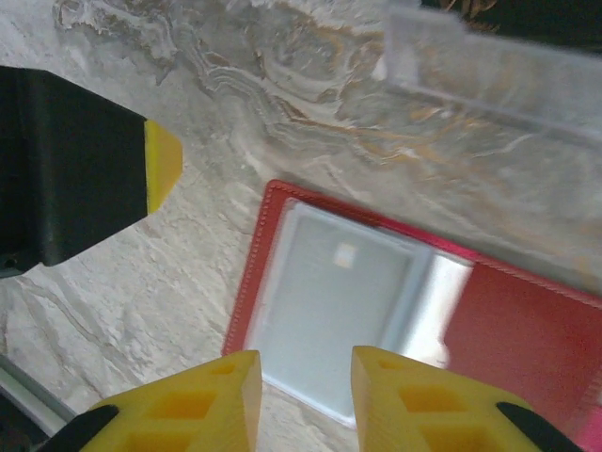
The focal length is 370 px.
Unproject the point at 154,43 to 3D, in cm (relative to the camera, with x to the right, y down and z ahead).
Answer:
(-8.3, -10.3, 20.6)

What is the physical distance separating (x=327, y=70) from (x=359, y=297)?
10.5cm

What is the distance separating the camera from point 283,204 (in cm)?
18.0

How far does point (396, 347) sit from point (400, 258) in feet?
0.136

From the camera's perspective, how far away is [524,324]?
145 mm

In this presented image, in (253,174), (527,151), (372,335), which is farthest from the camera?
(253,174)

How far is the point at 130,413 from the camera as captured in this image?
6.2cm

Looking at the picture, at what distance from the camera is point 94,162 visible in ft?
0.385

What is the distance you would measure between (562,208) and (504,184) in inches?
0.88

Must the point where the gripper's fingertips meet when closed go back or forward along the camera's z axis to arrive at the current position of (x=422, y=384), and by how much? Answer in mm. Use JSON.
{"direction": "back", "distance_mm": 22}

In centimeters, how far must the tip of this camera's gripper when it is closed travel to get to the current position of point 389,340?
8.4

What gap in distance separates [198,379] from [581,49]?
0.158 m

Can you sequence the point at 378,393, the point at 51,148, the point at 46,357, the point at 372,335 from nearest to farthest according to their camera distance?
1. the point at 378,393
2. the point at 51,148
3. the point at 372,335
4. the point at 46,357

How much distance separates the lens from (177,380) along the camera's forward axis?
74 millimetres

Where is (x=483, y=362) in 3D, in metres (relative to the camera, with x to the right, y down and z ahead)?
(0.076, 0.057, 0.153)

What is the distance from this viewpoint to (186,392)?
7.1cm

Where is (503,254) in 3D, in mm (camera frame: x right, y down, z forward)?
(83, 12, 150)

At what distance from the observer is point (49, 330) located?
27.9cm

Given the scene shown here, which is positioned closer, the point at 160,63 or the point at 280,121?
the point at 280,121

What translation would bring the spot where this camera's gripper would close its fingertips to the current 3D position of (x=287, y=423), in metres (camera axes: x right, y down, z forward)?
(-0.009, 0.074, 0.110)

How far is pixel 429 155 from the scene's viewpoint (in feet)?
0.515

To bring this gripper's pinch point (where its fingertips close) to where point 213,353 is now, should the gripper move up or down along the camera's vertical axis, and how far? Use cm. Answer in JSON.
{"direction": "down", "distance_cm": 4.0}

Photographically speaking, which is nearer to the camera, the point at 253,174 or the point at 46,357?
the point at 253,174

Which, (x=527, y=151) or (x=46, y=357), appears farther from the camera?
(x=46, y=357)

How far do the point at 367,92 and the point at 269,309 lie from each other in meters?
0.116

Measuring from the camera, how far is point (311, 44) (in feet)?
0.560

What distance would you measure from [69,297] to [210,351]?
125 millimetres
